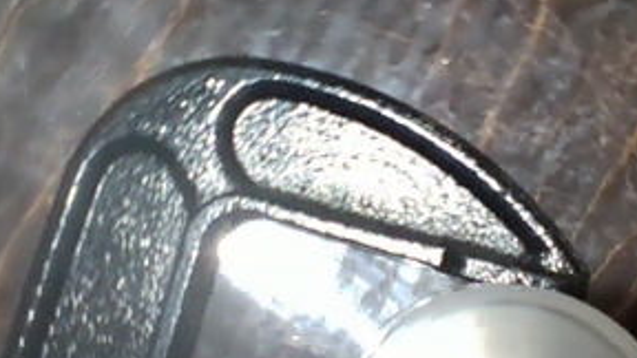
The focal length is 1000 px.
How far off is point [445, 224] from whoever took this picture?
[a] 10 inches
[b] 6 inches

[a]

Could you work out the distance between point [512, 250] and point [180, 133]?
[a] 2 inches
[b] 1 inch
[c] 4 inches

[c]

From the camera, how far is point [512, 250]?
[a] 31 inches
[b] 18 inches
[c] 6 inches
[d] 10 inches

[d]

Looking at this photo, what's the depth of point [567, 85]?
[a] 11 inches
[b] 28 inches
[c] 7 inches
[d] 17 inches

[a]

